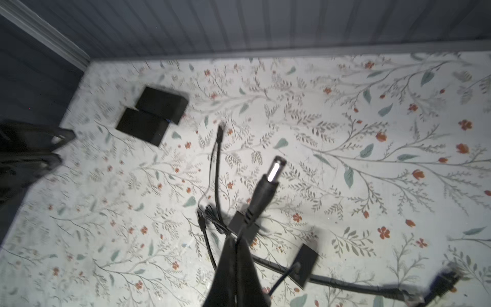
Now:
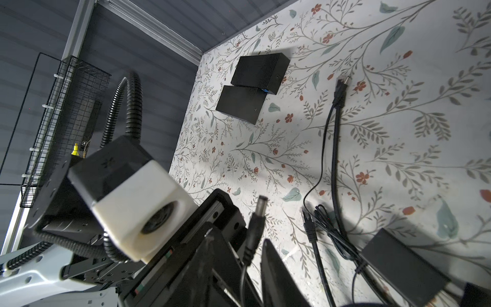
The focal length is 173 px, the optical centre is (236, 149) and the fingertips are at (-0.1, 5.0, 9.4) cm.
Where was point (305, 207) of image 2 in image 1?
[199, 208]
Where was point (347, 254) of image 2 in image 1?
[222, 230]
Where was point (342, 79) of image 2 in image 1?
[221, 126]
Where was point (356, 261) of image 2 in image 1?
[226, 232]
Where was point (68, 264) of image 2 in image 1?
out of view
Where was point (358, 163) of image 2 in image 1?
[228, 176]
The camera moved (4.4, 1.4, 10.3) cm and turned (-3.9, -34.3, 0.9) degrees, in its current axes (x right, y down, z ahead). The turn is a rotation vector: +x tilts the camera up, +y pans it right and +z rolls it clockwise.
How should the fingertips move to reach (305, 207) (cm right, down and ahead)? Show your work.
Match in image 1: (199, 208)
Lens distortion: small
Corrected for the turn = (199, 208) rotated by (3.9, 34.3, -0.9) degrees = (307, 198)
Parallax in y = 198 - 207 = -9 px, too small to triangulate
Depth: about 22.6 cm
Right of the camera: about 9.1 cm
Down from the camera: about 7.2 cm
Offset = (right, down, depth) - fingertips = (9.1, 7.2, 22.6) - (-0.1, 5.0, 9.4) = (9.2, 2.2, 13.2) cm
Would closing now pinch that exact spot? no
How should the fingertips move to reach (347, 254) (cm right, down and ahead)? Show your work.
Match in image 1: (222, 230)
Lens distortion: small, but non-square pixels can throw off triangulation
Depth: about 18.2 cm
Right of the camera: about 11.8 cm
Down from the camera: about 10.4 cm
Offset = (right, down, depth) - fingertips = (11.8, 10.4, 18.2) - (-0.1, 5.0, 9.4) = (11.9, 5.4, 8.8) cm
Would closing now pinch that exact spot? no
